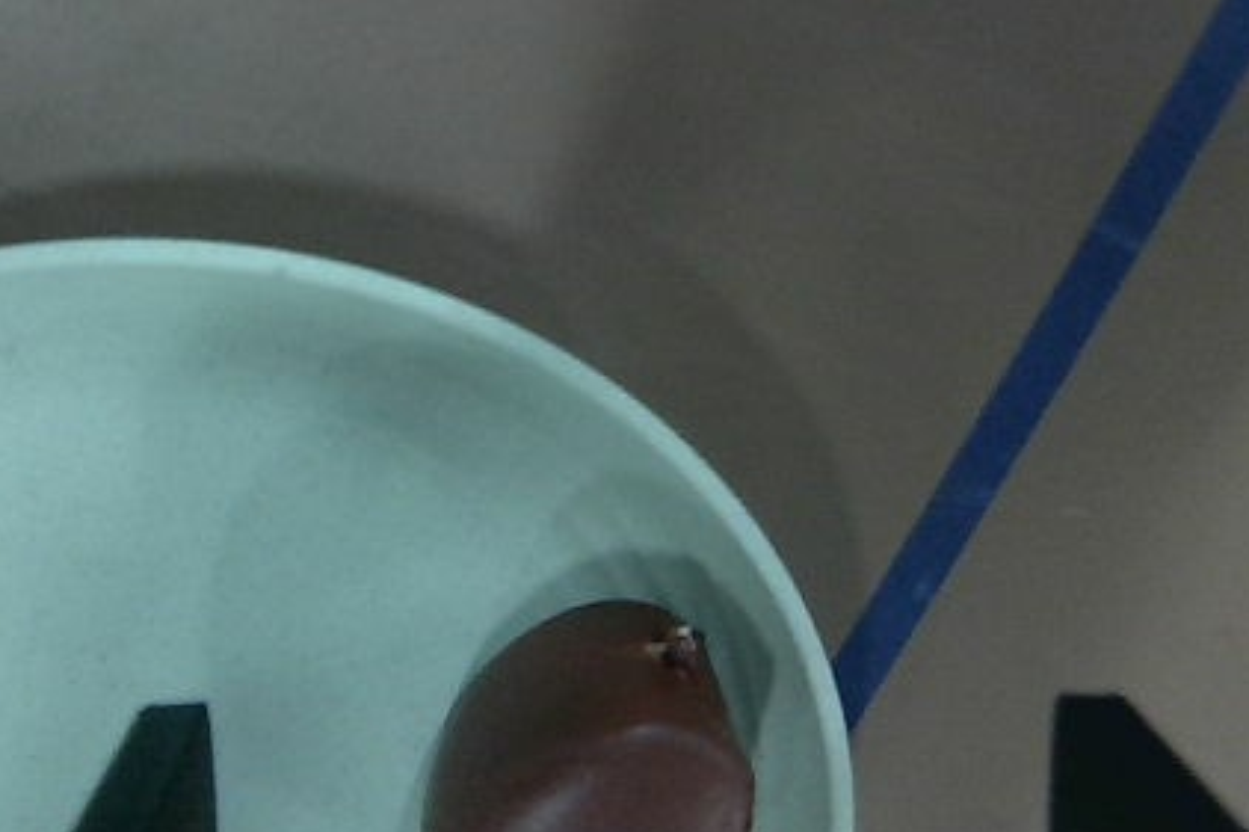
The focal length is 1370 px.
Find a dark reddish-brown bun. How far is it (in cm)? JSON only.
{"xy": [590, 797], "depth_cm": 17.7}
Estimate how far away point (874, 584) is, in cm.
21.9
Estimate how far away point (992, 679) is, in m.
0.228
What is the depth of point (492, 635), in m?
0.207
